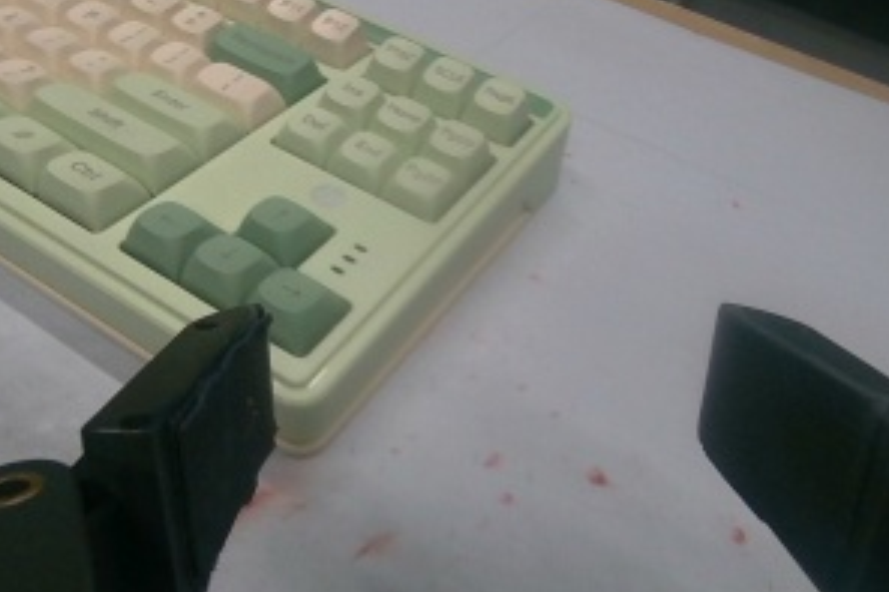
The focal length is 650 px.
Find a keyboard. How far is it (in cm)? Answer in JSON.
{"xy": [202, 148], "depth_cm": 18.3}
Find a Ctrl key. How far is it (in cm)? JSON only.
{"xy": [85, 187], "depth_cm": 16.1}
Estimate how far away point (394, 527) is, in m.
0.146
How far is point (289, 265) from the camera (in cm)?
16.2
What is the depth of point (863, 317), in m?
0.226
